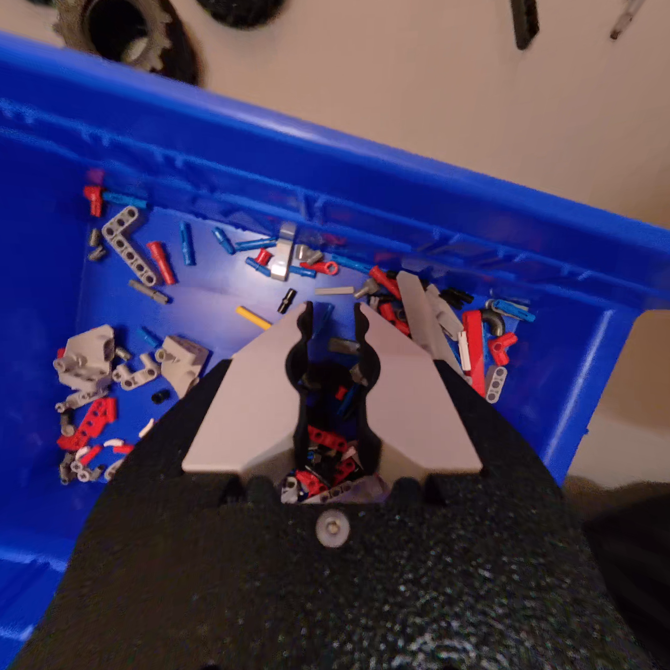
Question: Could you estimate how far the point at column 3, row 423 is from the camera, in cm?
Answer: The depth is 14.4 centimeters.

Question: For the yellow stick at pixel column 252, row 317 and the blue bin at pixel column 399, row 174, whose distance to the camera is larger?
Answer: My answer is the yellow stick.

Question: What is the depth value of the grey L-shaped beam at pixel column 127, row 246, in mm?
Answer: 159 millimeters from the camera.

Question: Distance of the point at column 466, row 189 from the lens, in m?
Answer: 0.065 meters, roughly.

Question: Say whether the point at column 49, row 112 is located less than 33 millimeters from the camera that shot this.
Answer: No

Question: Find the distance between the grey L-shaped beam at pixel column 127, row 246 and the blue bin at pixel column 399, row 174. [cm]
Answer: I get 16.2 centimeters.

